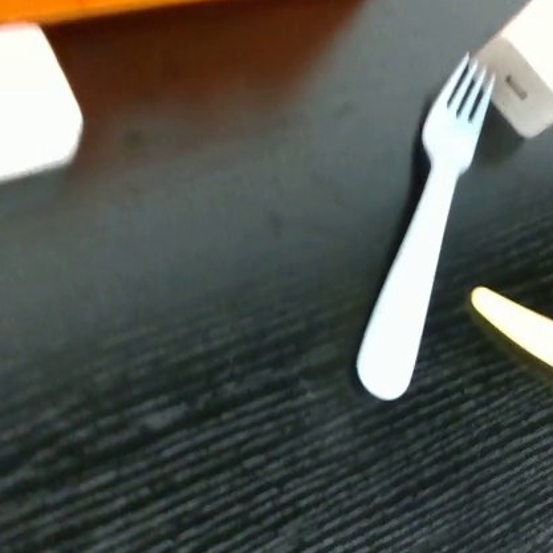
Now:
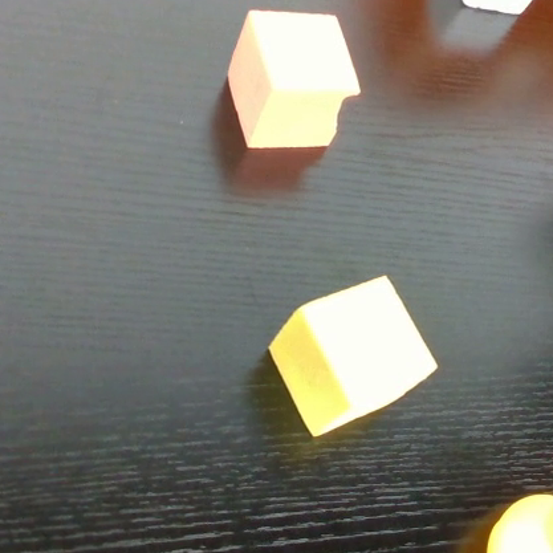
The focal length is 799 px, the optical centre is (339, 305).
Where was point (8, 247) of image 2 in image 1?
out of view
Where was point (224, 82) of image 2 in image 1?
out of view
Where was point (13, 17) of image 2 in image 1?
out of view
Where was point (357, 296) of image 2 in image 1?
out of view
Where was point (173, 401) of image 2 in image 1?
out of view
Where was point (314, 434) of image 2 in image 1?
out of view
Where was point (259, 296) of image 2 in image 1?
out of view
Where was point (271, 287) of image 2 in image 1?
out of view
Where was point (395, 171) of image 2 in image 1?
out of view
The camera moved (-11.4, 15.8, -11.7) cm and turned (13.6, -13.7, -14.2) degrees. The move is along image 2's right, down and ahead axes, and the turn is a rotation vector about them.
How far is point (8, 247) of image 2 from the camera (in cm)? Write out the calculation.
Match in image 1: out of view, so can't triangulate
Depth by eye ≈ 26.8 cm
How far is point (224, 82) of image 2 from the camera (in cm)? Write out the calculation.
Match in image 1: out of view, so can't triangulate
Depth by eye ≈ 33.3 cm
